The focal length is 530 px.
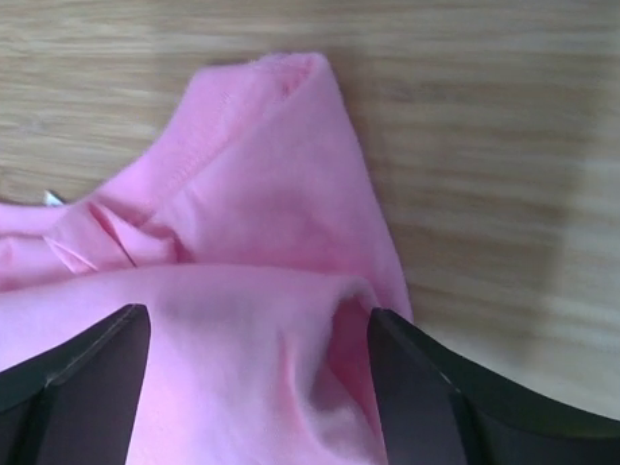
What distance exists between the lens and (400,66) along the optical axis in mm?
137

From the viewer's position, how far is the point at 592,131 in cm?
12.4

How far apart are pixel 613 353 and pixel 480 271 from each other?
0.121 ft

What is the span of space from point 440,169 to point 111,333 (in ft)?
0.297

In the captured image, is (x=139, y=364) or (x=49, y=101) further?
(x=49, y=101)

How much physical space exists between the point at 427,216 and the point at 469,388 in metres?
0.065

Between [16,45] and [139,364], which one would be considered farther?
[16,45]

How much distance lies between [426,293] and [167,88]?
0.337 feet

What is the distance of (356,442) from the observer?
14.2cm

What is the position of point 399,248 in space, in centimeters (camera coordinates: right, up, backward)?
(2.5, -0.5, -15.1)

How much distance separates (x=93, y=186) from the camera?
0.640 ft

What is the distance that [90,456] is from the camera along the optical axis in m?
0.096

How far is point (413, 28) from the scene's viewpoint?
134 millimetres

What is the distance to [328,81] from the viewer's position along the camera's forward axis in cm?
14.3

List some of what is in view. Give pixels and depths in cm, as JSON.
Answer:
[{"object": "pink cloth", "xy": [236, 200], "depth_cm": 15.8}]

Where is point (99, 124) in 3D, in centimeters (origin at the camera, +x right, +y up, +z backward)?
(-7.6, 3.9, -18.6)

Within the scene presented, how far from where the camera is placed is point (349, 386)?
0.148 metres

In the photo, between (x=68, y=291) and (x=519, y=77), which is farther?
(x=68, y=291)
